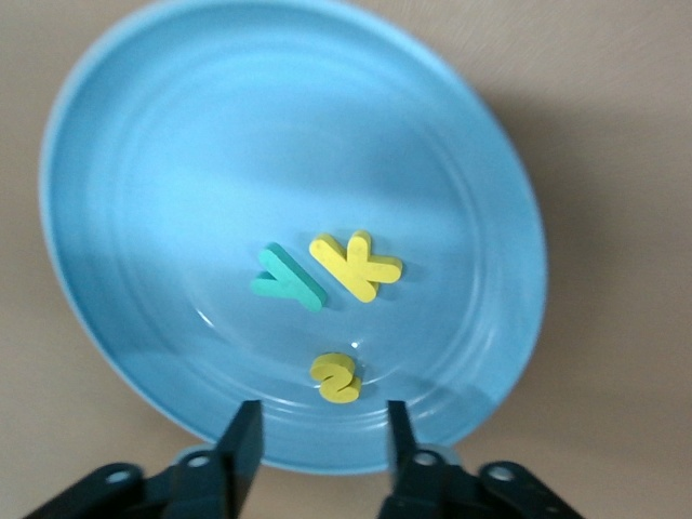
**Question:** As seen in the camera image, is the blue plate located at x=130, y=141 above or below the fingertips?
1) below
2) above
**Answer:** 2) above

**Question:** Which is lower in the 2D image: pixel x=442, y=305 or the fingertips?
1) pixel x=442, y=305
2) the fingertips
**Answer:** 2) the fingertips

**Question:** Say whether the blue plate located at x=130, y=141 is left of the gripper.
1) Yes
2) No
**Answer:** 1) Yes

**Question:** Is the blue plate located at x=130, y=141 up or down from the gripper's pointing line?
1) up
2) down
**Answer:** 1) up

